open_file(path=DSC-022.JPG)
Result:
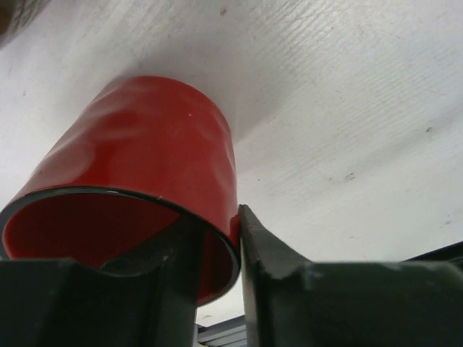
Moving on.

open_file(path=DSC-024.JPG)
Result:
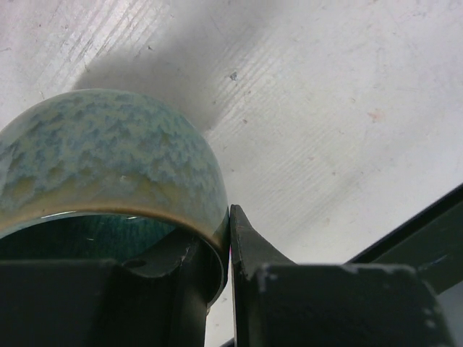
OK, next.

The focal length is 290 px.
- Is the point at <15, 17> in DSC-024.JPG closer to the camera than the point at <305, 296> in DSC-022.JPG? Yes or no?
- No
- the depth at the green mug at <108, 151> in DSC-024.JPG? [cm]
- About 9.1 cm
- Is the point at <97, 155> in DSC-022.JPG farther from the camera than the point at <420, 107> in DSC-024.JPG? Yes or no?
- No
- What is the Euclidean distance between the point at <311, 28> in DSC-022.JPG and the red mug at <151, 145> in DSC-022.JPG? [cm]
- About 9.0 cm
